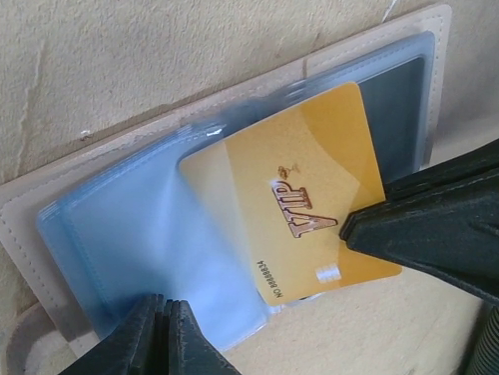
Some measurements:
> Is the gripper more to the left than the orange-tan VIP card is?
yes
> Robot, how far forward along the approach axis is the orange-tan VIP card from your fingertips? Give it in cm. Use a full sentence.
The approach-axis offset between the TCP and the orange-tan VIP card is 2.4 cm.
